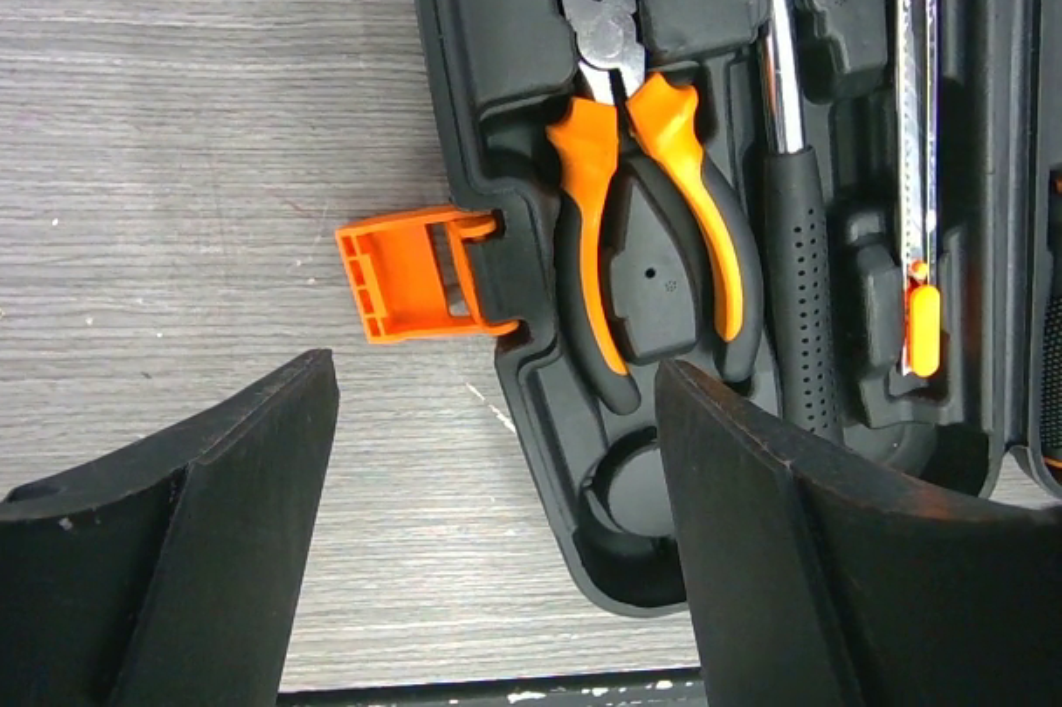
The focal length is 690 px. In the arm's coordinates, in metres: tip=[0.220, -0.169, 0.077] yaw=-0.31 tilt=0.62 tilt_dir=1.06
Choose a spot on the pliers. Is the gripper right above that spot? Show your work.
Pliers: pixel (598, 9)
Where the gripper would land: (476, 319)
Offset right in the picture ≈ 0.031 m
Offset up in the picture ≈ 0.078 m
Picture right, in the arm's axes = (cos(yaw), sin(yaw)) = (cos(-0.31), sin(-0.31)) = (0.952, -0.305)
Picture up, in the arm's axes = (-sin(yaw), cos(yaw)) = (0.305, 0.952)
Move = offset right × picture right + offset up × picture up = 0.031 × (0.952, -0.305) + 0.078 × (0.305, 0.952) = (0.053, 0.065) m
Goal = tip + move = (0.220, -0.169) + (0.053, 0.065) = (0.273, -0.104) m
Length of the move = √(0.053² + 0.065²) = 0.084 m
Lined up (within 0.02 m)? 0.084 ≥ 0.02, so no
